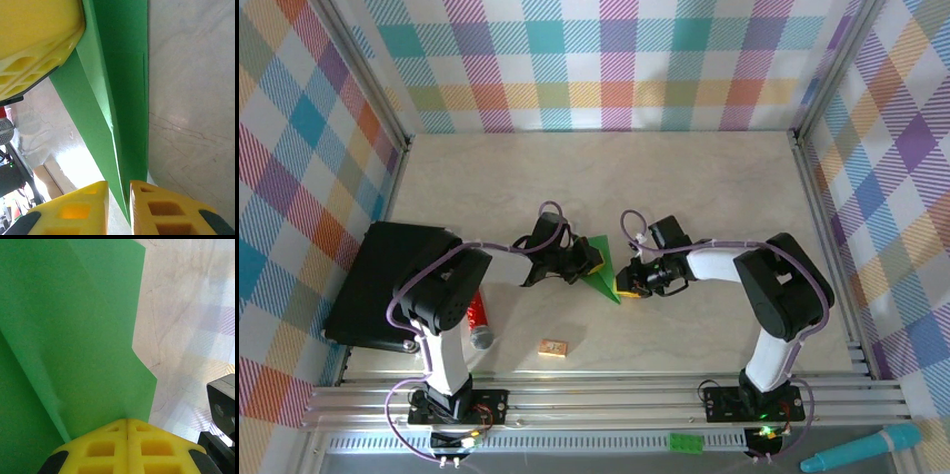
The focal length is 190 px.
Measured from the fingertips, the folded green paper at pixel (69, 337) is 0.052 m away.
